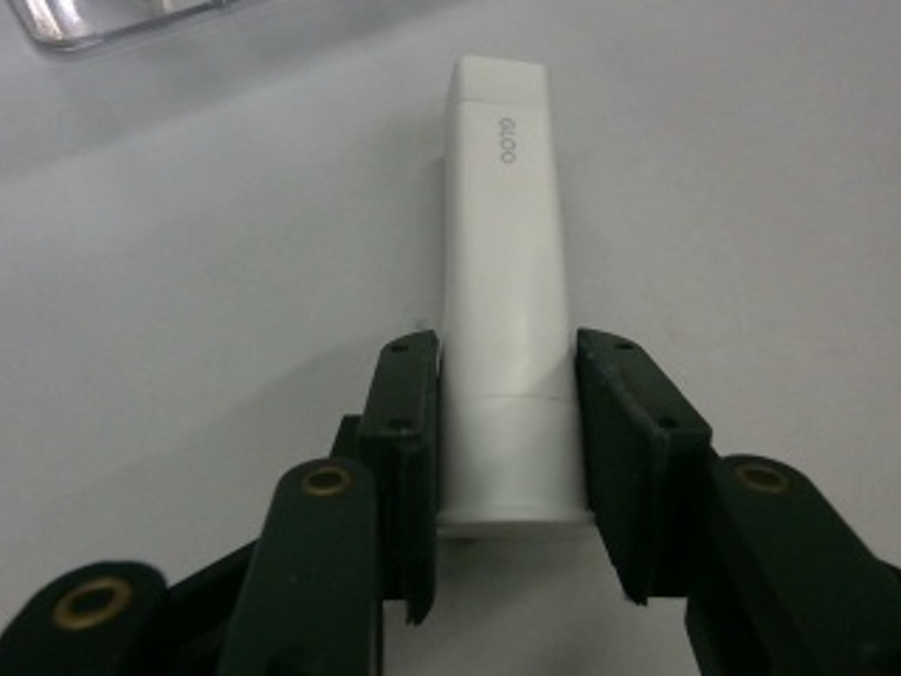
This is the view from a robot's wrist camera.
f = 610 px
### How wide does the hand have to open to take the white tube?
0.018 metres

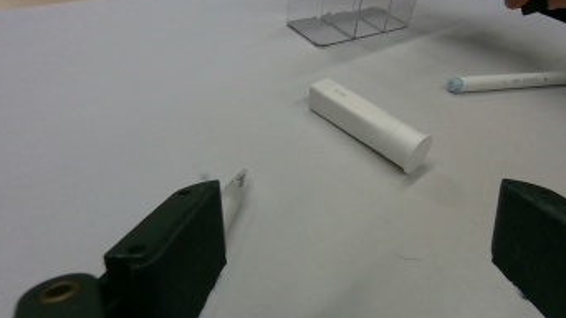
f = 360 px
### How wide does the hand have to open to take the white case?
0.024 metres

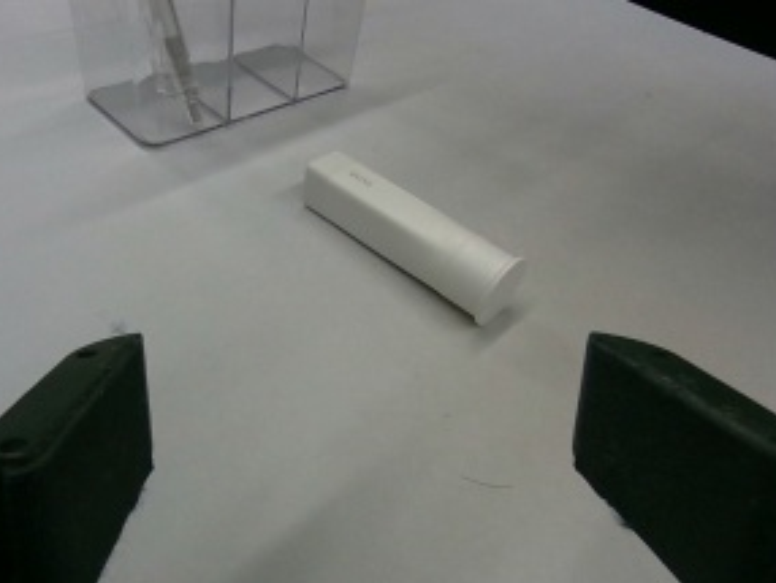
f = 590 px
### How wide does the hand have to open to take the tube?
0.023 metres

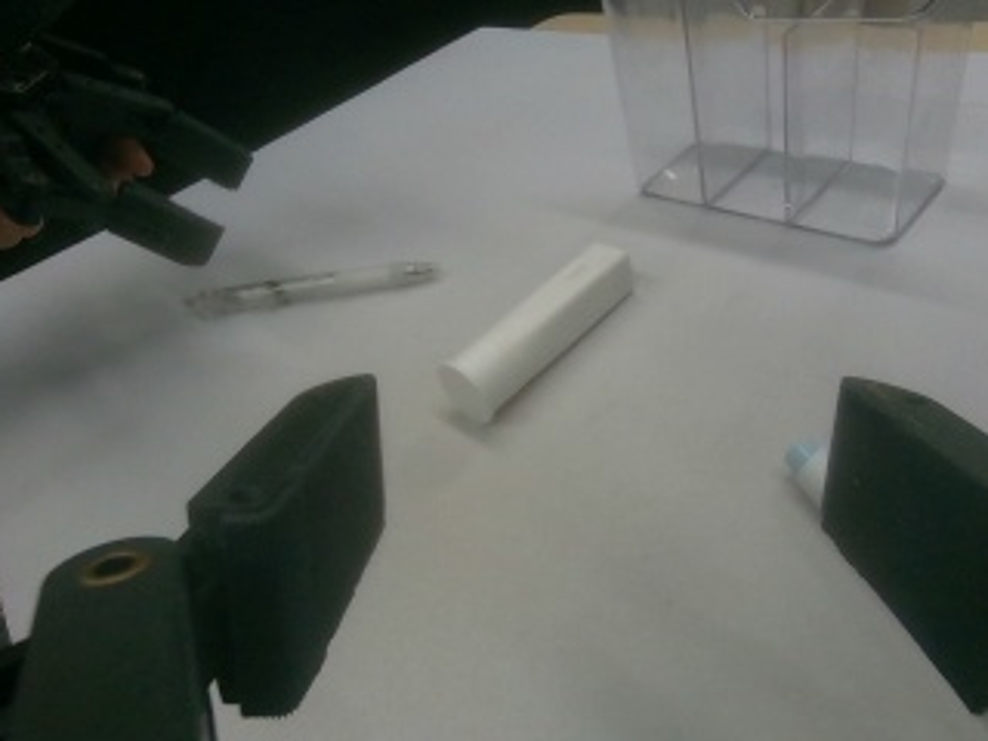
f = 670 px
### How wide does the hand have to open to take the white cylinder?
0.024 metres

